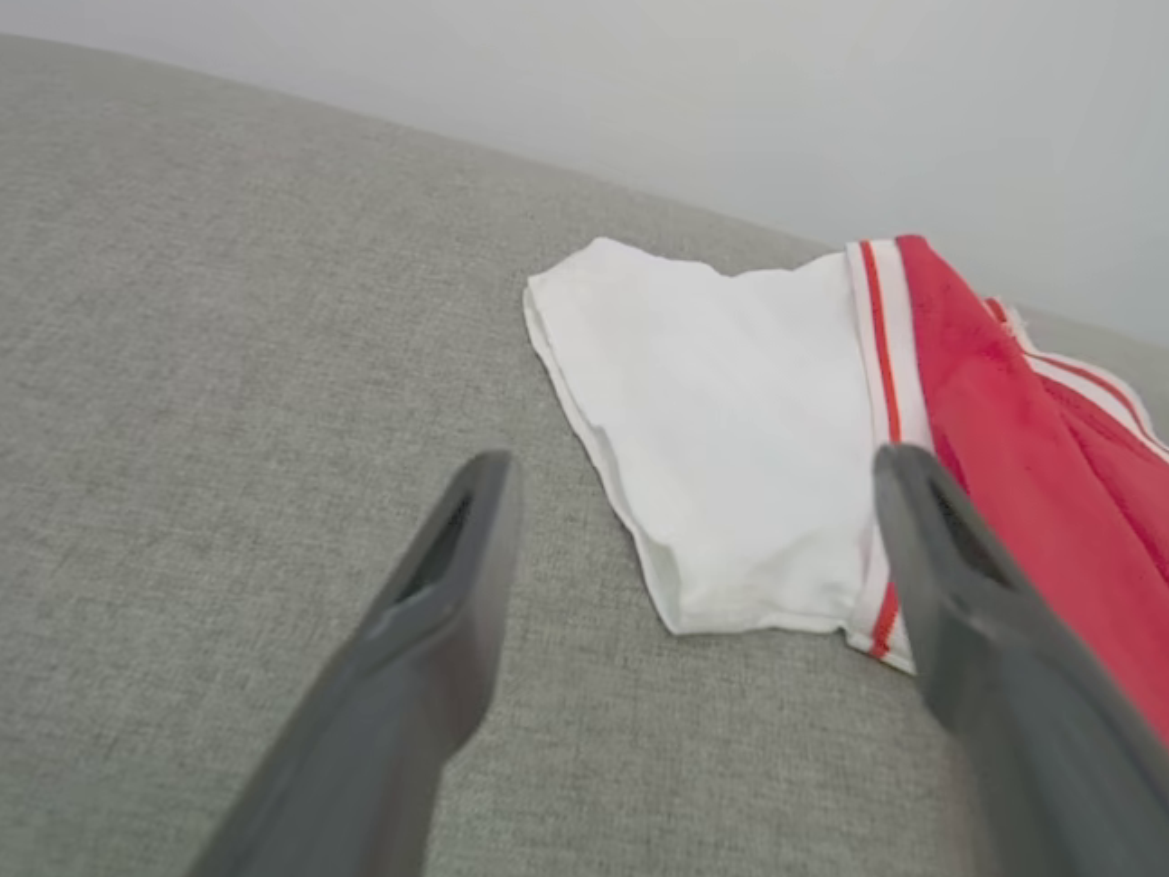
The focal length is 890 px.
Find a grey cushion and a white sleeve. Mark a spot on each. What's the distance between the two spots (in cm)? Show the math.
Grey cushion: pixel (44, 362), depth ≈ 20.9 cm
White sleeve: pixel (701, 362), depth ≈ 26.4 cm
Difference in the image plane ≈ 15.7 cm
Depth difference = 26.4 − 20.9 = 5.5 cm
Total distance = √(difference in the image plane² + depth difference²) = √(15.7² + 5.5²) = 16.6 cm
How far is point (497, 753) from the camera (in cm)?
16.4
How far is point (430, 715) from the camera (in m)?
0.078
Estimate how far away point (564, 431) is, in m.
0.236
